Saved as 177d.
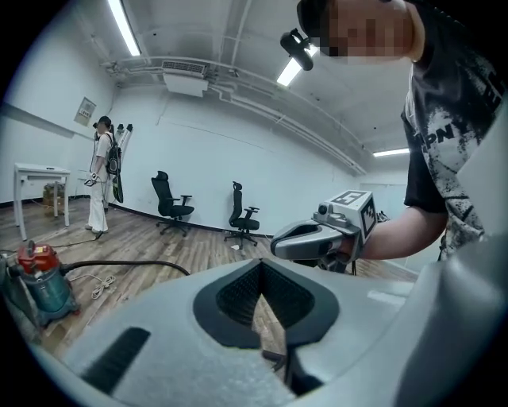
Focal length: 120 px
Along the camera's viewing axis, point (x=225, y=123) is 2.48 metres out.
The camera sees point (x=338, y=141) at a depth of 3.06 metres.
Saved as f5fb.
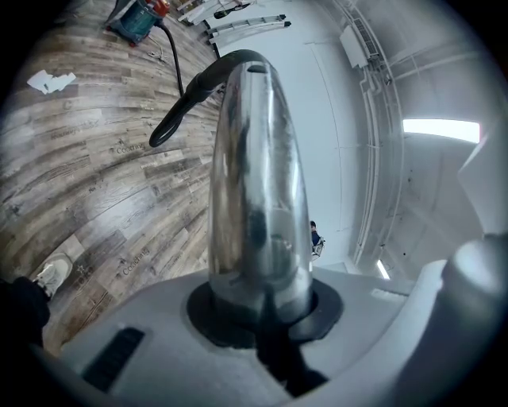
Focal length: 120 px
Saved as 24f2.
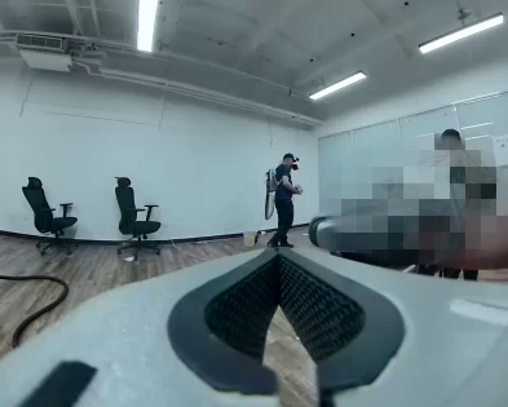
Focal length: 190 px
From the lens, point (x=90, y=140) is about 2.74 metres away.
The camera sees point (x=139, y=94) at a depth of 3.00 metres.
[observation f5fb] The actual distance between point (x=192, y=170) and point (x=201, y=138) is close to 0.46 metres.
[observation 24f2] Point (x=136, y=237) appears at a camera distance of 3.00 metres.
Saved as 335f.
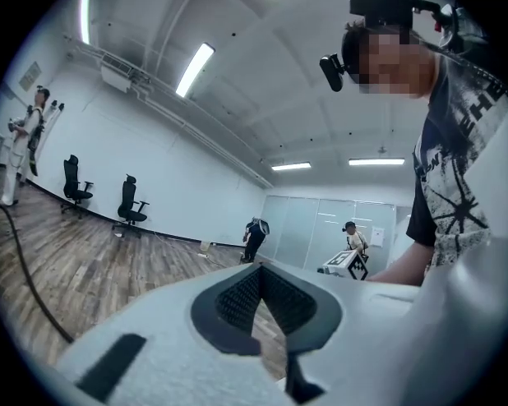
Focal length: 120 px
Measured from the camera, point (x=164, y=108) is 2.09 metres away.
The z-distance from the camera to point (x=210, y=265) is 2.26 metres.
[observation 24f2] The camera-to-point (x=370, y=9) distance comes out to 1.71 metres.
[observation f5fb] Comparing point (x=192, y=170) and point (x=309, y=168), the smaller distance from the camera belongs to point (x=192, y=170).
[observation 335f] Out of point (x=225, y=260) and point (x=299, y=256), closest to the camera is point (x=225, y=260).
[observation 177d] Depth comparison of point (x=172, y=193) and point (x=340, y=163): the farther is point (x=340, y=163).
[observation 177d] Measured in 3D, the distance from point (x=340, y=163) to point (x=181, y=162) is 4.66 metres.
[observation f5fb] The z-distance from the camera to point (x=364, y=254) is 3.36 metres.
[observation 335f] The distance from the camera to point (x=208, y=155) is 3.60 metres.
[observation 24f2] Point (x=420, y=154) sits 2.74 metres from the camera.
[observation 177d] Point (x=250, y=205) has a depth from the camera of 2.75 metres.
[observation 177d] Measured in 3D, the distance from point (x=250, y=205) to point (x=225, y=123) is 2.02 metres.
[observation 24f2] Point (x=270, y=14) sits 2.14 metres from the camera.
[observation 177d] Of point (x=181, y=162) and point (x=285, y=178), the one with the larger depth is point (x=285, y=178).
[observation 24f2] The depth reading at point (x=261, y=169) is 4.34 metres.
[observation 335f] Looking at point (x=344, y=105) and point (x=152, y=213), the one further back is point (x=152, y=213).
